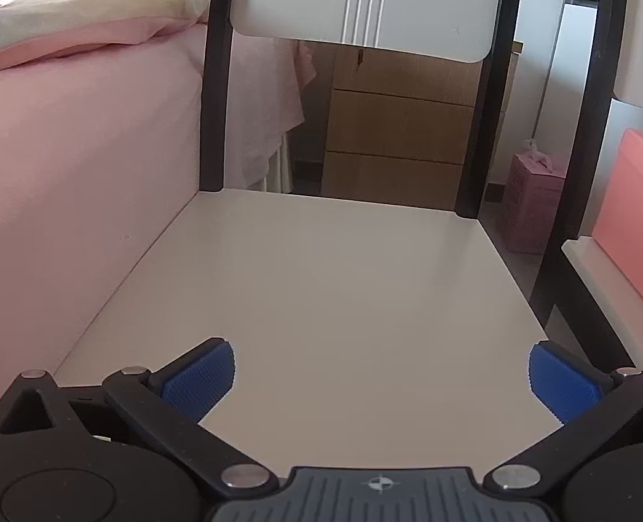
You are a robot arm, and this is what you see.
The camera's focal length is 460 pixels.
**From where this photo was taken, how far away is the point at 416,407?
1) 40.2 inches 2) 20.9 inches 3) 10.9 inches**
3

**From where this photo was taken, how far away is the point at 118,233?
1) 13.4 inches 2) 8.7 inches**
1

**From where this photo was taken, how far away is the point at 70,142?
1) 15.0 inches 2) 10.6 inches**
2

